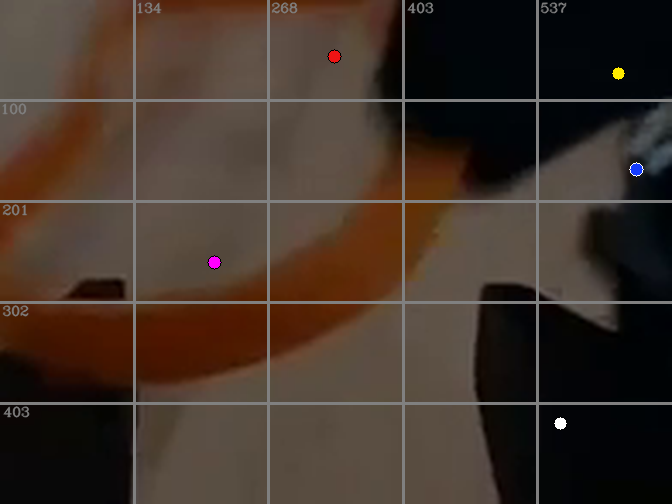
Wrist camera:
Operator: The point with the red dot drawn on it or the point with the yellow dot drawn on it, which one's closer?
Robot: the point with the yellow dot drawn on it
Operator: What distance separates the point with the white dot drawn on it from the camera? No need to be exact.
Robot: about 4 in
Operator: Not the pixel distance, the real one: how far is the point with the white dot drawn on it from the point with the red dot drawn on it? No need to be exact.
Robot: about 12 in
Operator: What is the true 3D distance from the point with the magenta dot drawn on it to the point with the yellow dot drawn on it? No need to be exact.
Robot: about 8 in
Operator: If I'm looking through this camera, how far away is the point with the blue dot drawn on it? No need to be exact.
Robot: about 20 in
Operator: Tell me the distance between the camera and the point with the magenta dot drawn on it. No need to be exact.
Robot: about 12 in
